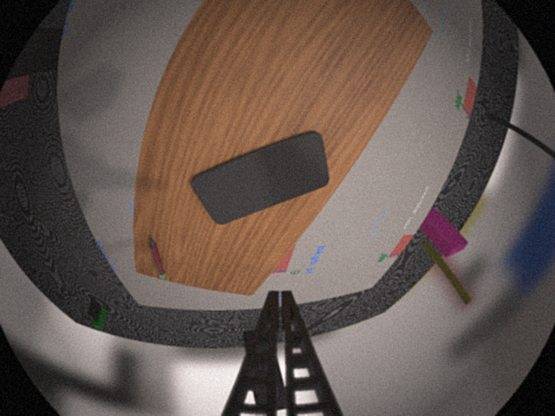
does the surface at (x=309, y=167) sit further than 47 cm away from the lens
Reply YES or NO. NO.
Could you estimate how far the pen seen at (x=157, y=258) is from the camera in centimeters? 22.5 cm.
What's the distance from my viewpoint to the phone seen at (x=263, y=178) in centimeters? 19.1 cm.
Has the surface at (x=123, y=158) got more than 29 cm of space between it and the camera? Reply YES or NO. NO.
